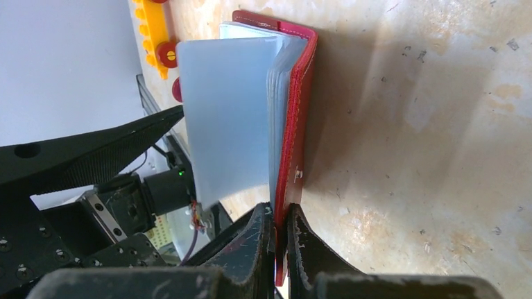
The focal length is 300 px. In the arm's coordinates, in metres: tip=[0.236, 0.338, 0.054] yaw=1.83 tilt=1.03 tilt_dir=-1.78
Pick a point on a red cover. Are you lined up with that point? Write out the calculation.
Red cover: at (288, 189)
Spot straight below the gripper: (341, 186)
Offset right in the image ≈ 0.018 m, after correcting for the viewing angle (in raw pixels, the point is left of the landing spot)
Offset up in the image ≈ 0.024 m
Image right, in the arm's axes = (cos(yaw), sin(yaw)) = (cos(1.83), sin(1.83)) = (-0.256, 0.967)
Image up, in the arm's axes = (-sin(yaw), cos(yaw)) = (-0.967, -0.256)
Move = offset right × image right + offset up × image up = 0.018 × (-0.256, 0.967) + 0.024 × (-0.967, -0.256) = (-0.028, 0.011) m
Goal = tip + move = (0.236, 0.338) + (-0.028, 0.011) = (0.208, 0.349) m
Length of the move = √((-0.028)² + 0.011²) = 0.030 m
Lined up (within 0.02 m)? 0.030 ≥ 0.02, so no
